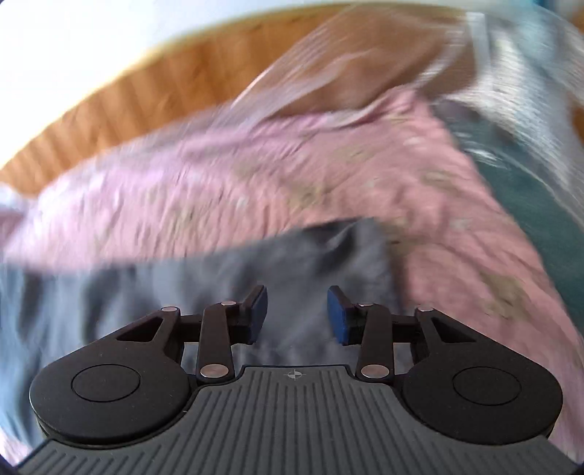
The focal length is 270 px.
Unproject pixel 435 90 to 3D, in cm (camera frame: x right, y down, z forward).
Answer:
(22.5, -24.3, 35.3)

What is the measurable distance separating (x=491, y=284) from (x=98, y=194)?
25.52 inches

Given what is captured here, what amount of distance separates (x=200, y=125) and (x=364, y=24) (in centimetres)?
31.6

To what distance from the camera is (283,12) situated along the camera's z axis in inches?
11.96

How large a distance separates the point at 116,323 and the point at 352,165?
0.368m

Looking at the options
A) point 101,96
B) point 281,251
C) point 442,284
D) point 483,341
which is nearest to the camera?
point 483,341

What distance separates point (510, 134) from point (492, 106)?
0.183 feet

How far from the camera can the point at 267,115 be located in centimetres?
40.1

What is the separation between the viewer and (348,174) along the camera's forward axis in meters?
0.364

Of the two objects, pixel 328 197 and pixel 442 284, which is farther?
pixel 328 197

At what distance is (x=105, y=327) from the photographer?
23.4cm

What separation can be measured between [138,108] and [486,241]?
0.556 meters

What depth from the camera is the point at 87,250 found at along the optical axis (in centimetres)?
34.9

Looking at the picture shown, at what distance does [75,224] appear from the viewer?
16.12 inches

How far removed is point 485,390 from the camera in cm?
4.4

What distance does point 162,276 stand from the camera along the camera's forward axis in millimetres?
284

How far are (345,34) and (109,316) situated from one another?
1.619ft

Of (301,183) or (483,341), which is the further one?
(301,183)

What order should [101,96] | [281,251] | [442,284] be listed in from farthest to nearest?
1. [101,96]
2. [281,251]
3. [442,284]

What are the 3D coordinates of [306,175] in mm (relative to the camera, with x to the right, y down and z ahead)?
(13, -90, 377)

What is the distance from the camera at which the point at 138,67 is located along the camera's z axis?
33.3cm

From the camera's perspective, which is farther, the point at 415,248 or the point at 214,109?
the point at 214,109

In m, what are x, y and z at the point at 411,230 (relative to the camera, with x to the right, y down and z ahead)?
(0.122, -0.010, 0.272)
